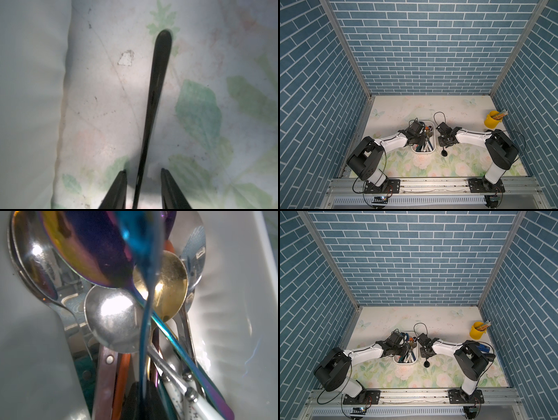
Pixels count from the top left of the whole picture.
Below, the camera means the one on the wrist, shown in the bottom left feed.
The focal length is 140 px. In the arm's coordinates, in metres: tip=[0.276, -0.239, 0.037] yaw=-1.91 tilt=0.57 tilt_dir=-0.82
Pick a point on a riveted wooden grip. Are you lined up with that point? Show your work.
Riveted wooden grip: at (108, 366)
Where the gripper would land: (135, 368)
Error right in the image ≈ -0.023 m
Error up in the image ≈ 0.013 m
Image right, in the arm's axes = (cos(yaw), sin(yaw)) = (cos(-1.91), sin(-1.91)) = (-0.333, -0.943)
Image up, in the arm's axes = (-sin(yaw), cos(yaw)) = (0.943, -0.333)
Move = error right · image right + error up · image up = -0.023 · (-0.333, -0.943) + 0.013 · (0.943, -0.333) = (0.020, 0.017) m
New position = tip + move = (0.276, -0.239) + (0.020, 0.017) = (0.296, -0.222) m
Distance to move = √(0.020² + 0.017²) = 0.026 m
Lined up (within 0.02 m)? 0.026 ≥ 0.02, so no
